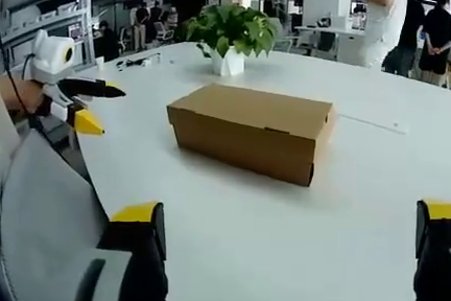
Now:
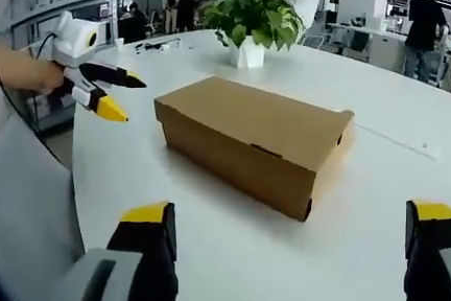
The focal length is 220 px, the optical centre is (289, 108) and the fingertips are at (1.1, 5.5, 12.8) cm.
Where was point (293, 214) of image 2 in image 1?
[299, 182]
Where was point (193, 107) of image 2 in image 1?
[205, 107]
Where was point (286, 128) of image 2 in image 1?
[285, 115]
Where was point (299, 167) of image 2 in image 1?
[302, 139]
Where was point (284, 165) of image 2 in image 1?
[290, 140]
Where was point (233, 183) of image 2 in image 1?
[244, 166]
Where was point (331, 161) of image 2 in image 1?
[322, 137]
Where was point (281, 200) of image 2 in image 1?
[288, 171]
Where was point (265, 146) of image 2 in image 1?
[275, 128]
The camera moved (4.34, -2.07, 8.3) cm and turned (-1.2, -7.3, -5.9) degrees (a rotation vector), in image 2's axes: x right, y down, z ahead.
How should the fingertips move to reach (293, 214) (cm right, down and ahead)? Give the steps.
Same point in image 1: (299, 182)
Lens distortion: too large to triangulate
Estimated depth ≈ 26.2 cm
Right of the camera ≈ 0.6 cm
Down from the camera ≈ 13.7 cm
Offset = (right, down, depth) - fingertips = (0.6, 13.7, 26.2) - (1.1, 5.5, 12.8) = (-0.5, 8.2, 13.4) cm
If I closed now, would that point be between the fingertips? no
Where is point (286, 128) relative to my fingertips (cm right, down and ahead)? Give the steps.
Same point in image 1: (285, 115)
Lens distortion: small
Corrected for the turn = (285, 115) rotated by (1.2, 7.3, 5.9) degrees = (313, 111)
Shift in x = 313 - 286 = 27 px
Pixels from centre = 313 - 289 = 24 px
Depth = (focal length · move right - pixels from centre · move ahead) / shift = (220 · 4.34 - 24 · 8.3) / 27 = (954.8 - 199.2) / 27 = 755.6 / 27 = 28.0 cm
Right of the camera ≈ -0.3 cm
Down from the camera ≈ 2.4 cm
Offset = (right, down, depth) - fingertips = (-0.3, 2.4, 28.0) - (1.1, 5.5, 12.8) = (-1.4, -3.1, 15.2) cm
If I closed now, would that point be between the fingertips? no
